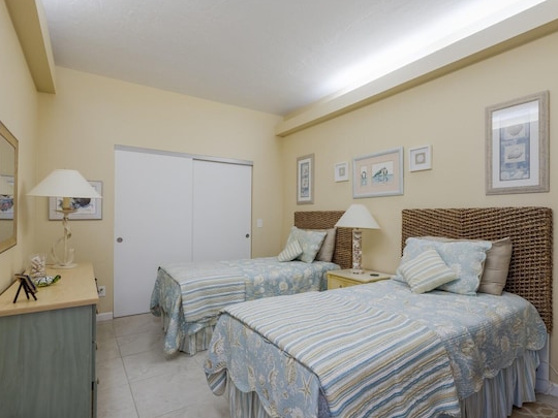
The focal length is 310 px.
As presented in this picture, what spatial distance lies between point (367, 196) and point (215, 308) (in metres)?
1.95

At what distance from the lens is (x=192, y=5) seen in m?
2.29

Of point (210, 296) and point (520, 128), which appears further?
point (210, 296)

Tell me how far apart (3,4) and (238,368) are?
2.40m

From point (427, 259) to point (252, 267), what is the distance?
168 cm

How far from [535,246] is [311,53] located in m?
2.39

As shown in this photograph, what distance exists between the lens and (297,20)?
2.42 meters

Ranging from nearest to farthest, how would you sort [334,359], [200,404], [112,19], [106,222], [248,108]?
[334,359]
[200,404]
[112,19]
[106,222]
[248,108]

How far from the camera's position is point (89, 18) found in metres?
2.47

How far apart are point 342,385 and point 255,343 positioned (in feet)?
1.66

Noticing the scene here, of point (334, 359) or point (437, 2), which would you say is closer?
point (334, 359)

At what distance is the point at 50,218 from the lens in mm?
3309

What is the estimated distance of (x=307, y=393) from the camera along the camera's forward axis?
1.14 m

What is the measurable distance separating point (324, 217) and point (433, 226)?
1458mm

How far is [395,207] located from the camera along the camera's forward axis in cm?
314

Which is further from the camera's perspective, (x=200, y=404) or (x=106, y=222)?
(x=106, y=222)

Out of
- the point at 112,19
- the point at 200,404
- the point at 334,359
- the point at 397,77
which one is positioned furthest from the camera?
the point at 397,77

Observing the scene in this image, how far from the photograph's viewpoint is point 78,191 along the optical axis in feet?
8.18

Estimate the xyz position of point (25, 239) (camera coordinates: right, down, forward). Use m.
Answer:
(-2.15, 0.26, 2.72)

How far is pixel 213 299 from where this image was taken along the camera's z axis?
273cm

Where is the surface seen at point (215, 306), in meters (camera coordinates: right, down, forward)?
(-0.55, 0.84, 2.74)

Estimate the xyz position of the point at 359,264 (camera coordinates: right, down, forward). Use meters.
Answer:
(0.82, 0.57, 3.18)

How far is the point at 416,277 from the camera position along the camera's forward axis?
2209 mm
